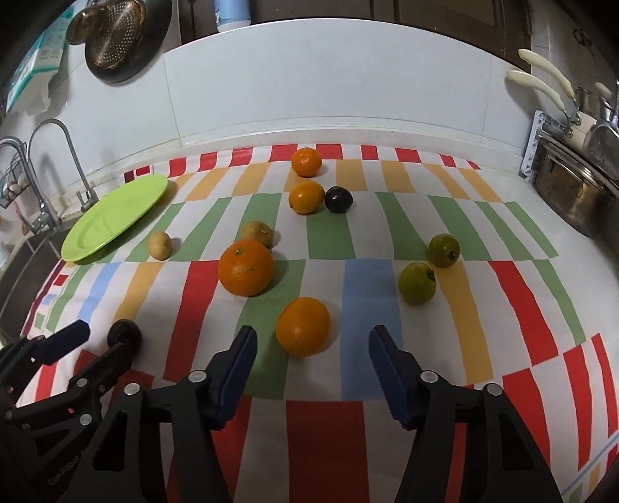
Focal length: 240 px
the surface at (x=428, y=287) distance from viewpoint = 14.5 cm
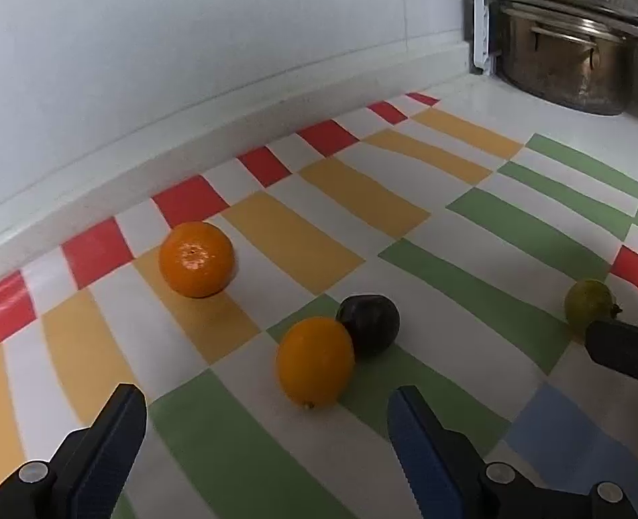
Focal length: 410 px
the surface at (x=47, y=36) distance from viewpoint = 18.9 cm
